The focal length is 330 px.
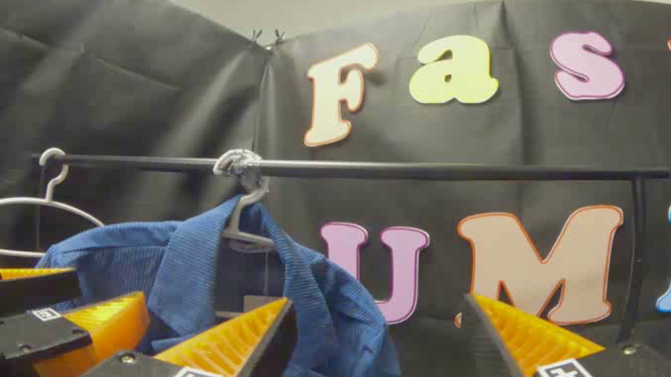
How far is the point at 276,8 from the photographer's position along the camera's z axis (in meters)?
1.18

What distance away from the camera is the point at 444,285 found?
0.60m

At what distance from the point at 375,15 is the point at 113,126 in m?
0.99

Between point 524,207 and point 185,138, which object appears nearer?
point 524,207

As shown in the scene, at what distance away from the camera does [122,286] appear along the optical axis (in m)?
0.24

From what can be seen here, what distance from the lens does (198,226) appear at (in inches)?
10.89

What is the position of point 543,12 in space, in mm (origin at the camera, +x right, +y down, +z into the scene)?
(596, -585, 642)

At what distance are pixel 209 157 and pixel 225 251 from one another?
2.207 feet

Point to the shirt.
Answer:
[323, 360]

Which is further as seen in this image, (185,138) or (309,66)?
(309,66)

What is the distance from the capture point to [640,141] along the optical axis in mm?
447

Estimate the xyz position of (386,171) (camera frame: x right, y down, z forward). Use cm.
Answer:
(4.6, -1.7, 28.6)

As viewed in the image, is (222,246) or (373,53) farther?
(373,53)

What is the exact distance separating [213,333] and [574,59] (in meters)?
0.91

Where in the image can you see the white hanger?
(20, 216)

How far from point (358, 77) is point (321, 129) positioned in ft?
0.68

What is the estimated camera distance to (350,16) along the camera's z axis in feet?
3.57

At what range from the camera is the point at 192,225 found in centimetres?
27.5

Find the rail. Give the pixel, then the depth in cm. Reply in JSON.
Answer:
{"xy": [433, 169], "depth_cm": 28.1}

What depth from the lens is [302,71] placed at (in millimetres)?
1039
